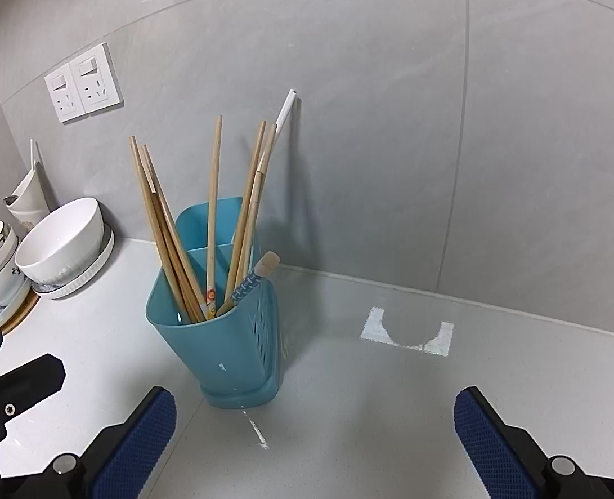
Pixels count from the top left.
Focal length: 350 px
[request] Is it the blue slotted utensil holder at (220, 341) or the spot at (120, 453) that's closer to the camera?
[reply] spot at (120, 453)
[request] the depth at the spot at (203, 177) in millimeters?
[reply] 401
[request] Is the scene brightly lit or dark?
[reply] The scene is brightly lit.
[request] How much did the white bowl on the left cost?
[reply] I can't tell from the photo how much the bowl cost.
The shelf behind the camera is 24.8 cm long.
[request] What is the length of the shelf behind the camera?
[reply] The shelf behind the camera is 24.8 cm long.
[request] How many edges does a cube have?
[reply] 12 edges
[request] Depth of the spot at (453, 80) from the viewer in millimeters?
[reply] 231
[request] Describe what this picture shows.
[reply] A blue holder with chopsticks and other thin sticks stands on a pale counter against a grey wall, with white dishes and wall sockets to the left and dark gripper fingers at the lower edge.
